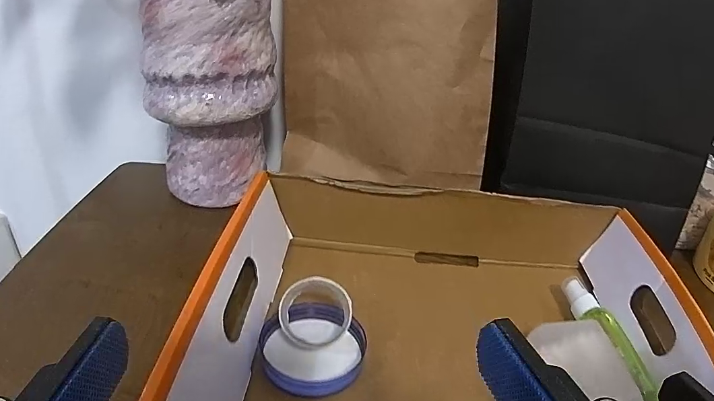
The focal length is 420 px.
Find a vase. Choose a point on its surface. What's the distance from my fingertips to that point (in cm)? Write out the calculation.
Where the fingertips would meet: at (300, 306), depth ≈ 13.1 cm
Vase: at (208, 58), depth ≈ 31.8 cm
Ahead = object depth − fingertip depth = 31.8 − 13.1 = 18.7 cm
Right of the fingertips ≈ -7.5 cm
Down from the fingertips ≈ -14.8 cm
Straight-line distance = √(ahead² + right² + down²) = √(18.7² + (-7.5)² + (-14.8)²) = 25.0 cm
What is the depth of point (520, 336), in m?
0.090
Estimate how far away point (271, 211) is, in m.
0.321
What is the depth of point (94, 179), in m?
0.554
